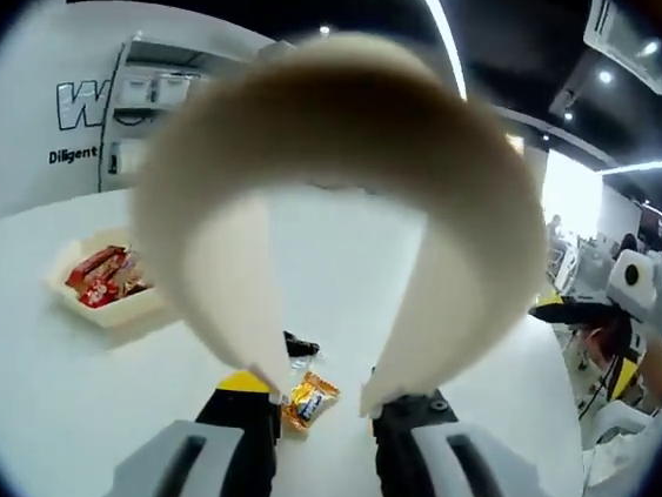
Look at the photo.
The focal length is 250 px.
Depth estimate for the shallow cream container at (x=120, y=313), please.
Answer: around 13.7 centimeters
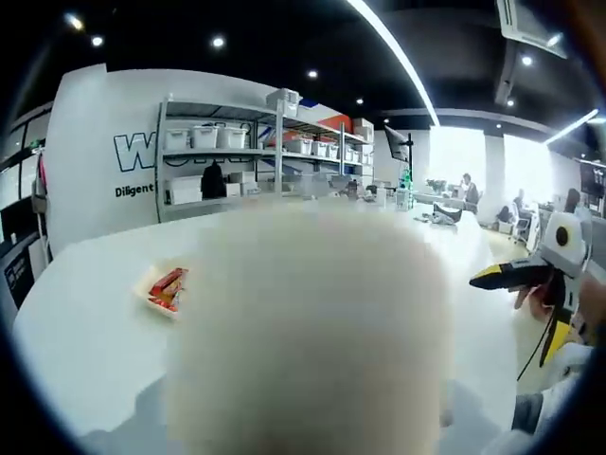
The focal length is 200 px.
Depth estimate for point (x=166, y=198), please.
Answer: around 175.1 centimeters
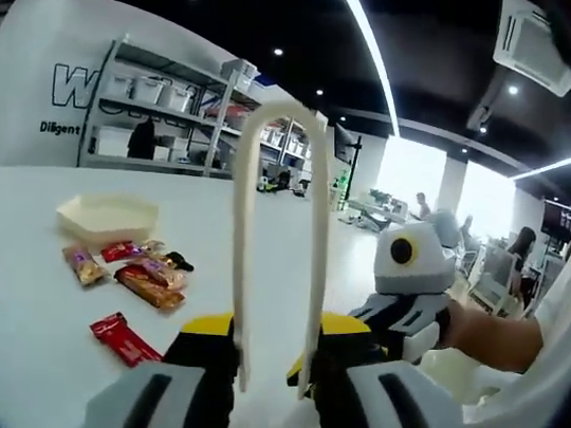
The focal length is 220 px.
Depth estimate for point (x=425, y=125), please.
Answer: around 386.9 centimeters
